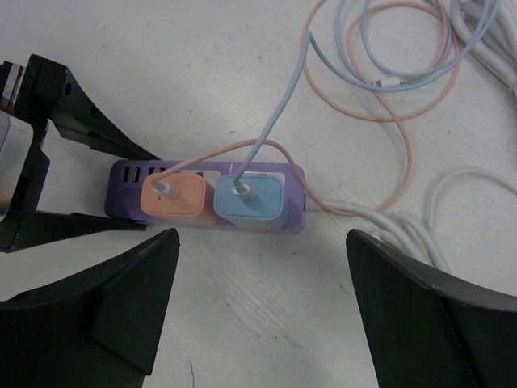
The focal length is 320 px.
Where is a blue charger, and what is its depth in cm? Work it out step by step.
Pixel: (266, 212)
Edges: (214, 201), (287, 201)
Size in the image = 287 - 214 = 73 px
Real size ~ 4.2 cm
Depth = focal length * real size / size in the image = 320 * 4.2 / 73 = 18.4 cm
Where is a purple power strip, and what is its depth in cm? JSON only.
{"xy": [128, 174], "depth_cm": 25.3}
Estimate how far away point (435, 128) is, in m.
0.246
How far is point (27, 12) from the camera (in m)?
0.327
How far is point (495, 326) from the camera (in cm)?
5.4
